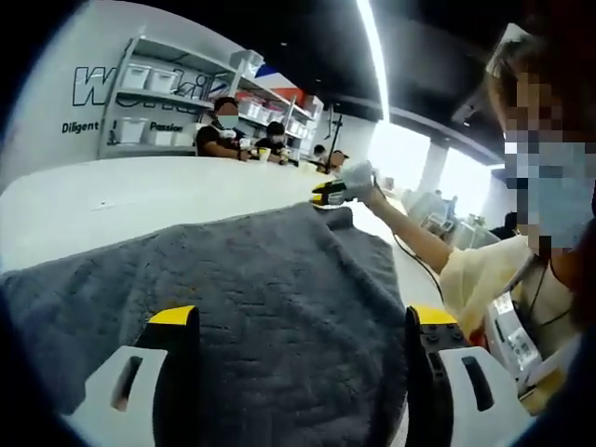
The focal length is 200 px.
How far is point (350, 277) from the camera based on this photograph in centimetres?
26.2

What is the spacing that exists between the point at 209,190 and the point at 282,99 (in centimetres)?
346.2

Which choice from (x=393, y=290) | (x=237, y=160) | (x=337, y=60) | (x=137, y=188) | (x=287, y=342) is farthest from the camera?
(x=337, y=60)

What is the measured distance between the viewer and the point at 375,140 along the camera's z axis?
17.635 feet

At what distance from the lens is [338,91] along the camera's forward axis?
4228 millimetres

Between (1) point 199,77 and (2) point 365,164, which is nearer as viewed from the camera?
(2) point 365,164

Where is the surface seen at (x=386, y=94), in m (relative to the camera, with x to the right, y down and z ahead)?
(1.726, -2.627, 3.125)

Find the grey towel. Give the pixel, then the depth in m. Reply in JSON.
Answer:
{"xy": [270, 307], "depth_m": 0.173}

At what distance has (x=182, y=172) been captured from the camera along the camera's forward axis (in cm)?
57.2

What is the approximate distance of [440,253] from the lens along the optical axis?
1.233ft

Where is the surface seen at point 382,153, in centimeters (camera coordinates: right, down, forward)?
(244.1, -211.7, 534.3)

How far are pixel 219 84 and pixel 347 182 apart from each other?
3150 millimetres

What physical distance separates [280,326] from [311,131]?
536.7cm

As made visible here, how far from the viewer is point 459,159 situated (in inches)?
163.01

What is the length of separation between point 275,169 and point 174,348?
118.8cm

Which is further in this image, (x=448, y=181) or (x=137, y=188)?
(x=448, y=181)

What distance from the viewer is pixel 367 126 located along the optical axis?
17.666 feet

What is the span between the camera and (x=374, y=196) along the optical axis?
1.475 ft
